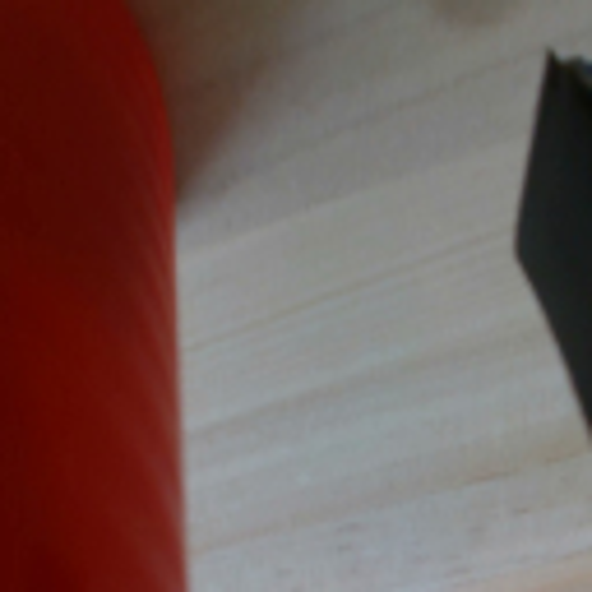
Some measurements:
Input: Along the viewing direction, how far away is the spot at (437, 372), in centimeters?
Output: approx. 12.6 cm
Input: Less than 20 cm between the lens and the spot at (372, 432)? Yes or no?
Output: yes
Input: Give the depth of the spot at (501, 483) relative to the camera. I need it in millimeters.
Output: approx. 147 mm
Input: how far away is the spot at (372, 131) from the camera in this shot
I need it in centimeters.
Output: approx. 9.7 cm
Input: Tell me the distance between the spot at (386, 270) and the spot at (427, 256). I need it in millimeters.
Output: approx. 8 mm
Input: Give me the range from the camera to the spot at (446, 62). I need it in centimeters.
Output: approx. 9.1 cm
